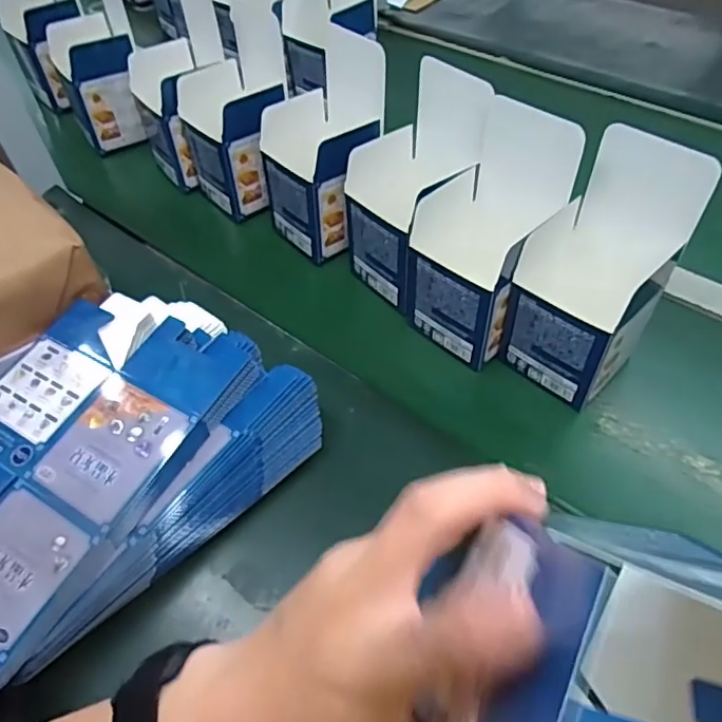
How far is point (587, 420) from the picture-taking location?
20.56 inches

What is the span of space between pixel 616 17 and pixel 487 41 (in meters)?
0.182

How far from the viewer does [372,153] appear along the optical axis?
506 mm

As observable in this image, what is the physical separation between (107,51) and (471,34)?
506mm

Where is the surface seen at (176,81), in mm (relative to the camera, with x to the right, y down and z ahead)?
(-179, -272, 582)

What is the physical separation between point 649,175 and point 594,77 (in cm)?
47.9

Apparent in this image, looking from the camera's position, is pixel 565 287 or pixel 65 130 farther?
pixel 65 130

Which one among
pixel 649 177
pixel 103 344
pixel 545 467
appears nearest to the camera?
pixel 649 177

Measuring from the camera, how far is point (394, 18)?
2.892 ft

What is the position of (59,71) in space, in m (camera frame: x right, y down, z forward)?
(-0.350, -0.337, 0.694)

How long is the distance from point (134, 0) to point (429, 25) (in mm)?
471

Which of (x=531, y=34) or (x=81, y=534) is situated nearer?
(x=81, y=534)

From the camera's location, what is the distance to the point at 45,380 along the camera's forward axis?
0.424 metres

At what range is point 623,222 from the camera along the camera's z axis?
1.369ft

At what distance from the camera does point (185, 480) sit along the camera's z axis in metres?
0.390

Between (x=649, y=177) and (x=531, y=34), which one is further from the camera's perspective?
(x=531, y=34)

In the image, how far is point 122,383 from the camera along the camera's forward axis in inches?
16.25

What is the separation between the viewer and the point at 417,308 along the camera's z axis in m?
0.509

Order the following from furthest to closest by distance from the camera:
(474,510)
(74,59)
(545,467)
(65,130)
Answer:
(65,130) > (74,59) > (545,467) > (474,510)

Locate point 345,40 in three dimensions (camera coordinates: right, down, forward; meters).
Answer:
(-0.013, -0.275, 0.513)

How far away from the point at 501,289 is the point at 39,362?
0.342 m

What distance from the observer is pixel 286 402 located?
42.7 centimetres

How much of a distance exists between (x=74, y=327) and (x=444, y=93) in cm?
33.9
